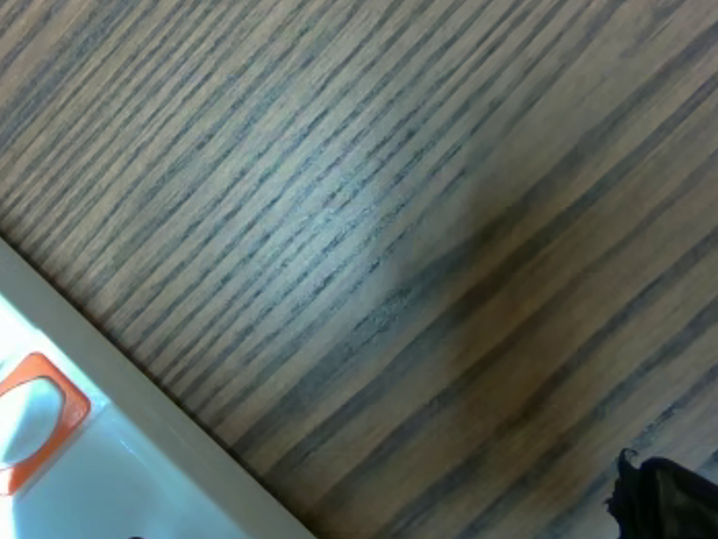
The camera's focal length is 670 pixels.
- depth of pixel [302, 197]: 13cm
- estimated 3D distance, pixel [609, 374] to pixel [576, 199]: 3cm
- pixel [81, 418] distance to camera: 12cm
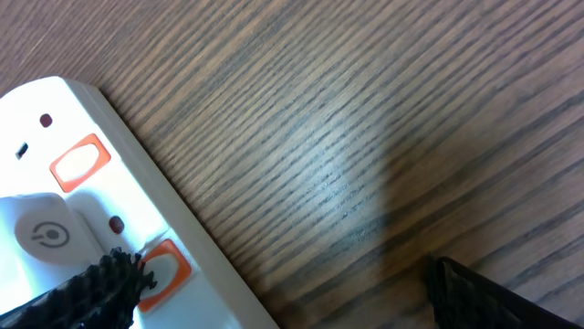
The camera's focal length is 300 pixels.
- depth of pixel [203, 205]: 13cm
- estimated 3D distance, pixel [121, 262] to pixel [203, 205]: 5cm
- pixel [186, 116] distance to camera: 13cm
